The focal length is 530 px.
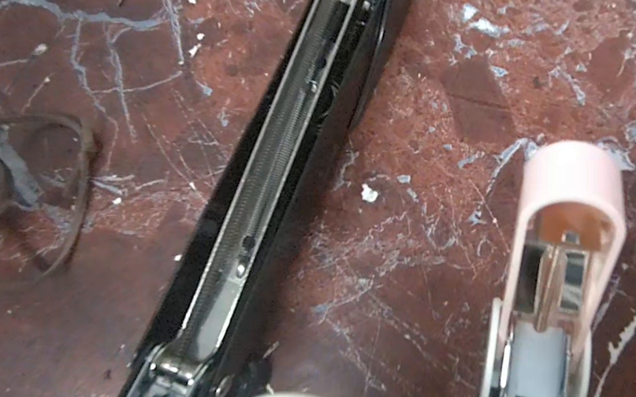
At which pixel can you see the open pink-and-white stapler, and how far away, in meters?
[553, 283], 0.124 meters

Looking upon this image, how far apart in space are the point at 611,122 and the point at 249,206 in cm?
12.0

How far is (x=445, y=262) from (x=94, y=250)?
117 mm

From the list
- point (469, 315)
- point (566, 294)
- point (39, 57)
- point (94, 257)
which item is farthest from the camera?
point (39, 57)

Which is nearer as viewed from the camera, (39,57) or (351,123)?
(351,123)

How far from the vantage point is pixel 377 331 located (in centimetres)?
17.3

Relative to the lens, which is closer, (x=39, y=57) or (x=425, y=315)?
(x=425, y=315)

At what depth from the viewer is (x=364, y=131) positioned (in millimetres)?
188

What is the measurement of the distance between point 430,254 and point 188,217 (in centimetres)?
8.3

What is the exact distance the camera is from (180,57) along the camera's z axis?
0.707 ft

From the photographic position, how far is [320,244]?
18.4 cm

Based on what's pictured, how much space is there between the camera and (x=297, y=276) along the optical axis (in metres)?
0.18

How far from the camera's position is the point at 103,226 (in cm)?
20.8

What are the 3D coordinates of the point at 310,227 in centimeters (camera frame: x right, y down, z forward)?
(-0.1, 0.8, 18.6)

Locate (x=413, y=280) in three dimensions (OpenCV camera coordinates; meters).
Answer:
(0.031, 0.025, 0.173)

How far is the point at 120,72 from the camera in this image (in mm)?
221

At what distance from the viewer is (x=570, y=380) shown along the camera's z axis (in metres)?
0.14
